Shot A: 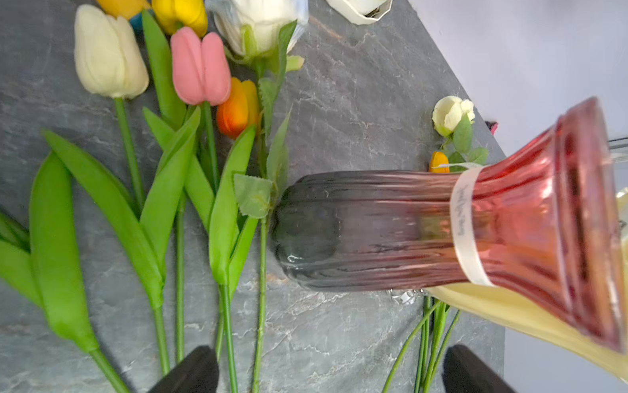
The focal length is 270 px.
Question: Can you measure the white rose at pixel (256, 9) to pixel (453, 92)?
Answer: ~47.3 cm

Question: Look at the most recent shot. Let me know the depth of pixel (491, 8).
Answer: ~45.5 cm

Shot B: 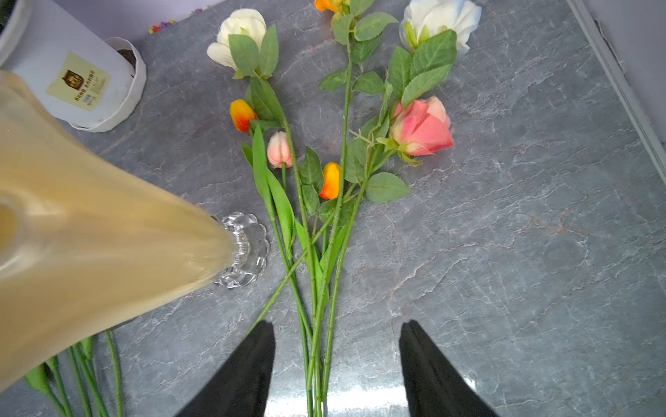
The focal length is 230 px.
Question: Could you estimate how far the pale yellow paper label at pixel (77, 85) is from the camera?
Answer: ~33.1 cm

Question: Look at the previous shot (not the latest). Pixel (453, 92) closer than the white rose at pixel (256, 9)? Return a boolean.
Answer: false

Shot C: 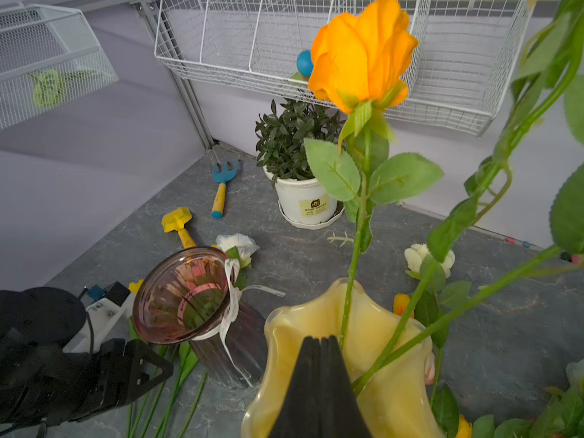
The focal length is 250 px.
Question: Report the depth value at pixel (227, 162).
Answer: ~73.8 cm

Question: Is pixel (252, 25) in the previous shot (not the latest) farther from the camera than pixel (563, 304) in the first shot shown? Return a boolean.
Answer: true

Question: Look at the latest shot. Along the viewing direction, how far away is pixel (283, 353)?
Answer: ~21.2 cm

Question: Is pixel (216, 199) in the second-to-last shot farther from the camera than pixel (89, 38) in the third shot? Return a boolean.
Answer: false

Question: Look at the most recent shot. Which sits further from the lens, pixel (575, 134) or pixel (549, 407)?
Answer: pixel (549, 407)

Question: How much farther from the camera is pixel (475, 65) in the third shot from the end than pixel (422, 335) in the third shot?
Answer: 36.0 cm

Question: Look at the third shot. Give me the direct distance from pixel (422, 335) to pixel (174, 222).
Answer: ~56.9 cm

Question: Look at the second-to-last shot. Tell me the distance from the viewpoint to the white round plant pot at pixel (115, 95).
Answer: ~37.3 cm

